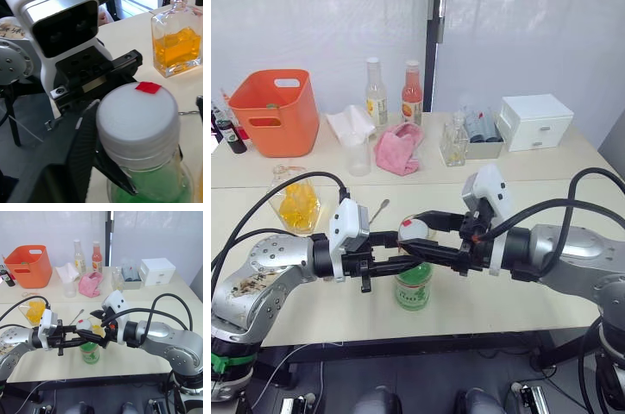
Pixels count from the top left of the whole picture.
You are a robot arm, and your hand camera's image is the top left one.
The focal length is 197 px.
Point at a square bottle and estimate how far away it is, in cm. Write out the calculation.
Location: (178, 39)
Endpoints: (152, 38), (202, 35)
Size in the image = sqrt((202 - 152)^2 + (38 - 35)^2) = 50 px
Physical size: about 10.2 cm
Depth = focal length * physical size / size in the image = 197 * 10.2 / 50 = 40.2 cm
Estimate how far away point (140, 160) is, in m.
0.08
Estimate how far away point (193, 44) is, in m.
0.40
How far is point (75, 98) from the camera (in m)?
0.14
